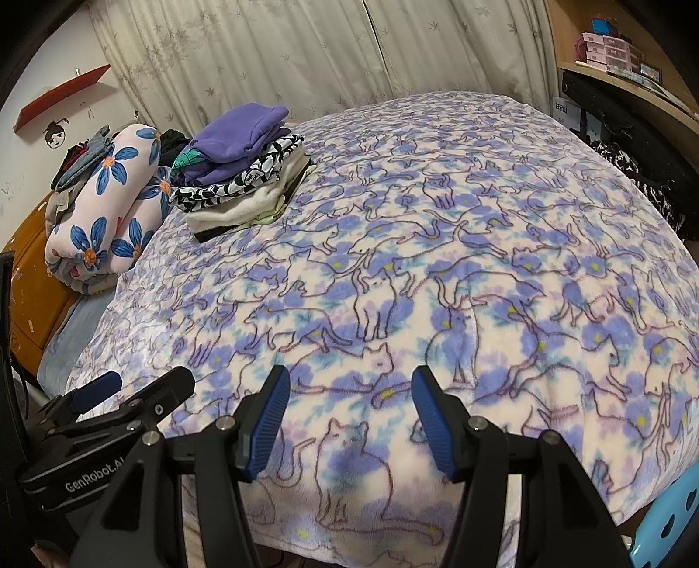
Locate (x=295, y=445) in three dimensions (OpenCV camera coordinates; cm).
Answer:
(-5.0, 13.1, 21.6)

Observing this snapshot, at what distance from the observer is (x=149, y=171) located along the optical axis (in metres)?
0.742

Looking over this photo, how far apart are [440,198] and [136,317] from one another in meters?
0.690

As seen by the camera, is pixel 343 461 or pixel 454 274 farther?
pixel 454 274

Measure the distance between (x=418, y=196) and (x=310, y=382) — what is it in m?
0.368

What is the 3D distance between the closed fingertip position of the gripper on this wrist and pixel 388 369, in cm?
13.8

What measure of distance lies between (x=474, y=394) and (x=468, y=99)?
45.06 inches

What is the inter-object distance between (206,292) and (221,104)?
1359 mm

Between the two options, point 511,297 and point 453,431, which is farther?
point 511,297

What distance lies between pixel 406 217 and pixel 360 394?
299 millimetres

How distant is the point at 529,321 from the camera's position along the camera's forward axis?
24.6 centimetres

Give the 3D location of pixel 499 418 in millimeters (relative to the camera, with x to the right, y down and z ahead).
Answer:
(130, 103, 193)

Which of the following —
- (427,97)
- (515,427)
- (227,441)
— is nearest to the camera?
(227,441)

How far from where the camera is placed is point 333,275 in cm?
37.6

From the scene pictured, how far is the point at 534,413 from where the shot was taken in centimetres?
18.2

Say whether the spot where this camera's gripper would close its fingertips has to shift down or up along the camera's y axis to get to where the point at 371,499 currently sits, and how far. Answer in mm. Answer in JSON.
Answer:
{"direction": "down", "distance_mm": 121}

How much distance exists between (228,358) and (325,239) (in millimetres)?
245

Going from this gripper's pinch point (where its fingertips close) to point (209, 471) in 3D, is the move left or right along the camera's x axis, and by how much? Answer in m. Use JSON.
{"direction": "left", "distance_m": 0.042}

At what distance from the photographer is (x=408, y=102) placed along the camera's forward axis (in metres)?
0.921

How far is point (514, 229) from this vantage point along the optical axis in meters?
0.343

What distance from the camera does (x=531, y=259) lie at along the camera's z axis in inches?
11.70

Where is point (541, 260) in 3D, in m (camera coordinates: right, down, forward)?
(0.256, -0.054, 0.291)

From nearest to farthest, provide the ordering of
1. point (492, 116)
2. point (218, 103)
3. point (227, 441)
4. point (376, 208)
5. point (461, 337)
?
1. point (227, 441)
2. point (461, 337)
3. point (376, 208)
4. point (492, 116)
5. point (218, 103)

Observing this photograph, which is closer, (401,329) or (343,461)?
(343,461)

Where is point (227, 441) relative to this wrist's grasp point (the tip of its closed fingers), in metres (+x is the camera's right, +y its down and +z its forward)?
(-0.041, 0.009, -0.058)

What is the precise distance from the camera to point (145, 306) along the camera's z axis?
19.25 inches

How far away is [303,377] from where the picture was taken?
0.276 m
